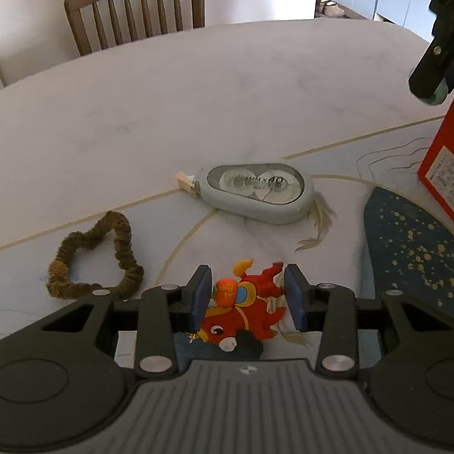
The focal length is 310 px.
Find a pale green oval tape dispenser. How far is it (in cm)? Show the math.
Pixel: (272, 192)
Edges: (199, 196), (314, 190)
Size in pixels = √((314 − 199)² + (196 − 190)²) = 115 px
True size ≈ 8.2 cm
Depth = focal length × true size / size in pixels = 310 × 8.2 / 115 = 22.1 cm
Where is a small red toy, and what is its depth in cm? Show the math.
Pixel: (240, 308)
Edges: (215, 291), (282, 318)
Size in pixels = √((282 − 215)² + (318 − 291)²) = 72 px
True size ≈ 3.6 cm
Depth = focal length × true size / size in pixels = 310 × 3.6 / 72 = 15.5 cm
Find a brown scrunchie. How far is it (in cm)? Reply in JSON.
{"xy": [60, 287], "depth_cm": 16.7}
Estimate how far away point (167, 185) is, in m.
0.241
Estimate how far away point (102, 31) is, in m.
0.840
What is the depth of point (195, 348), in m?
0.154
